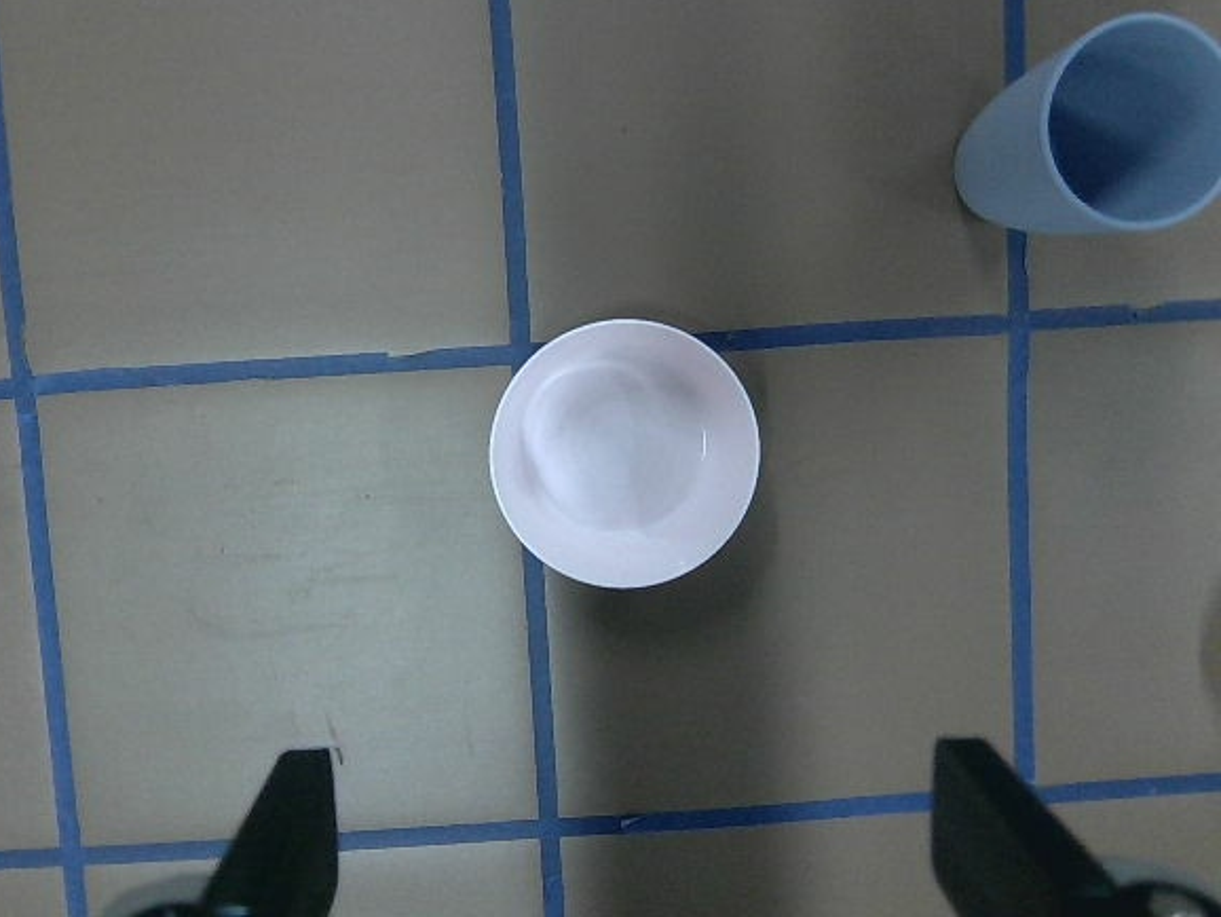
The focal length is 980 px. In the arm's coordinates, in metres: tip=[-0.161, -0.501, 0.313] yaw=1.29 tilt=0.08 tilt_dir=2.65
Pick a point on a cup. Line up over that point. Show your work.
Cup: pixel (1101, 144)
Spot straight below the gripper: (571, 505)
Offset right in the picture ≈ 0.236 m
Offset up in the picture ≈ 0.162 m
Picture right, in the arm's axes = (cos(yaw), sin(yaw)) = (cos(1.29), sin(1.29)) = (0.277, 0.961)
Picture up, in the arm's axes = (-sin(yaw), cos(yaw)) = (-0.961, 0.277)
Move = offset right × picture right + offset up × picture up = 0.236 × (0.277, 0.961) + 0.162 × (-0.961, 0.277) = (-0.090, 0.272) m
New position = tip + move = (-0.161, -0.501) + (-0.090, 0.272) = (-0.251, -0.229) m
Length of the move = √((-0.090)² + 0.272²) = 0.287 m
Lined up before moving (within 0.02 m)? 0.287 ≥ 0.02, so no
